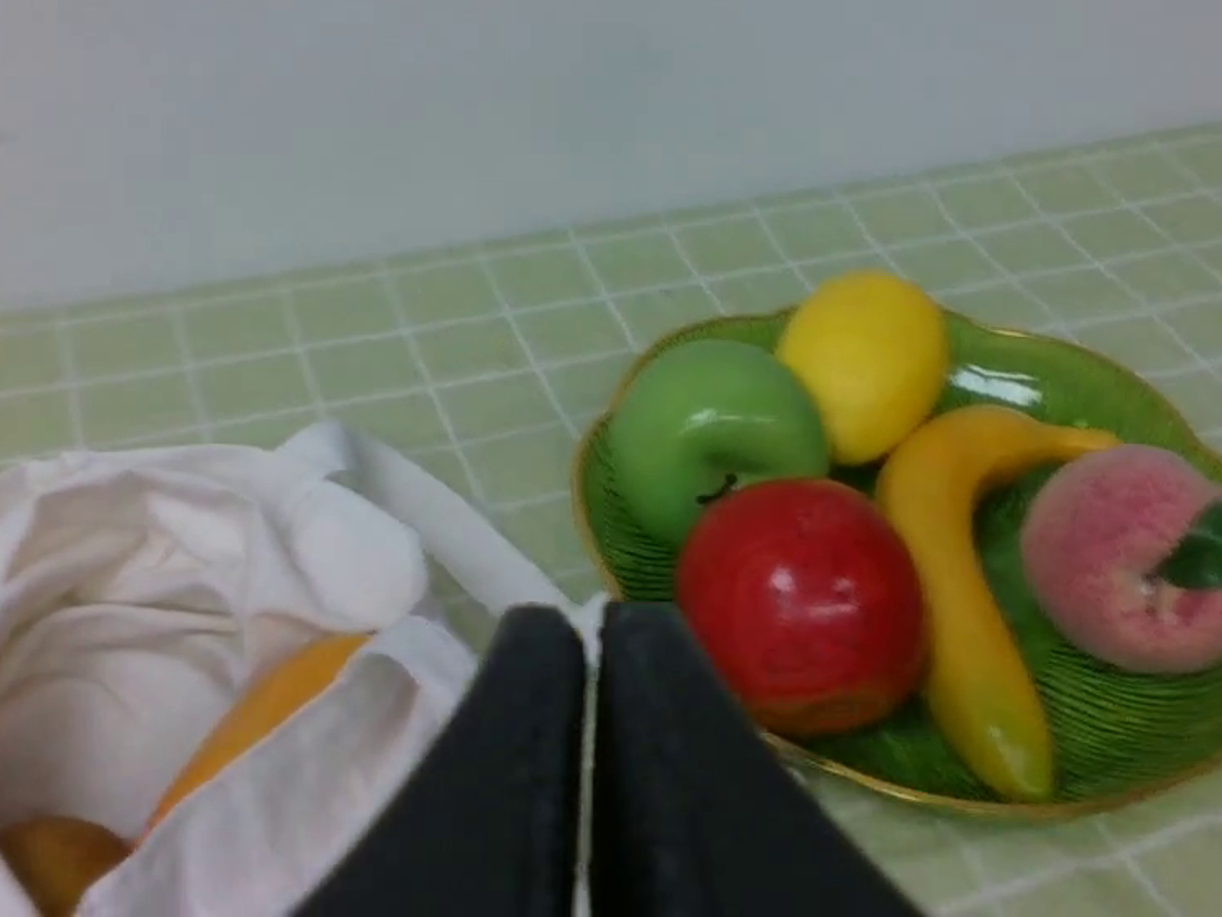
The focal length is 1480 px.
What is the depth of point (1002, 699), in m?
0.451
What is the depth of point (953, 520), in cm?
51.0
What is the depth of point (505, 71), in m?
0.655
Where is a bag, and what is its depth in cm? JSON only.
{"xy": [20, 664], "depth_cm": 45.8}
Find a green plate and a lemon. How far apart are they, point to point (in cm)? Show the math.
Green plate: at (1152, 730), depth ≈ 48.8 cm
Lemon: at (866, 344), depth ≈ 55.1 cm
Gap across the image ≈ 15.0 cm
Depth gap = 55.1 - 48.8 = 6.3 cm
Total distance = sqrt(gap across the image^2 + depth gap^2) = sqrt(15.0^2 + 6.3^2) = 16.3 cm
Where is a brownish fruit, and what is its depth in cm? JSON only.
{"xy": [56, 848], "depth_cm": 39.3}
